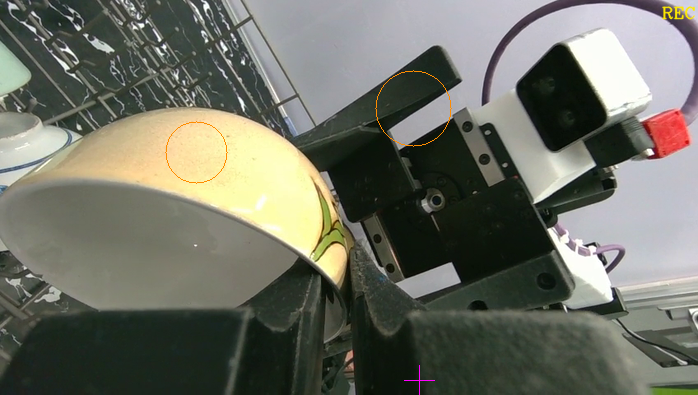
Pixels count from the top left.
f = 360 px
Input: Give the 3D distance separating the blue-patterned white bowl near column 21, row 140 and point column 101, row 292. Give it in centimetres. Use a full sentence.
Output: The segment joining the blue-patterned white bowl near column 21, row 140 and point column 101, row 292 has a length of 15 centimetres.
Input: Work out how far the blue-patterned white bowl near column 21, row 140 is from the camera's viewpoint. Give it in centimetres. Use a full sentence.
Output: The blue-patterned white bowl near column 21, row 140 sits 22 centimetres from the camera.
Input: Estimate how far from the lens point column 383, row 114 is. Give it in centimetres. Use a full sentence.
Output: From where the picture was taken, point column 383, row 114 is about 18 centimetres away.
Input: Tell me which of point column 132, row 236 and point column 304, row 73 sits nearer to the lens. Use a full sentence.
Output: Comparing how far point column 132, row 236 and point column 304, row 73 are from the camera, the nearer is point column 132, row 236.
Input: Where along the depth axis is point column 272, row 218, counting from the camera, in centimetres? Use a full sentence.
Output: Looking through the camera, point column 272, row 218 is about 9 centimetres away.
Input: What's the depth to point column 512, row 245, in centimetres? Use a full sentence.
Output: The picture puts point column 512, row 245 at a depth of 18 centimetres.
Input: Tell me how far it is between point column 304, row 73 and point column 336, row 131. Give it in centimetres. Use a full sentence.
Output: The vector from point column 304, row 73 to point column 336, row 131 has a length of 63 centimetres.
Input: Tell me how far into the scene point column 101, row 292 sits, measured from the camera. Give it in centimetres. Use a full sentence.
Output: From the viewpoint of this photo, point column 101, row 292 is 15 centimetres away.
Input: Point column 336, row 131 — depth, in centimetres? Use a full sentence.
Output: The picture puts point column 336, row 131 at a depth of 18 centimetres.
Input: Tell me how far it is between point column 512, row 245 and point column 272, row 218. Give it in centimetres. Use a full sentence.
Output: Between point column 512, row 245 and point column 272, row 218, the distance is 13 centimetres.
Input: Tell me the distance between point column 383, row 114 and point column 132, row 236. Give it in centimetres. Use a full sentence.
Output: The actual distance between point column 383, row 114 and point column 132, row 236 is close to 13 centimetres.
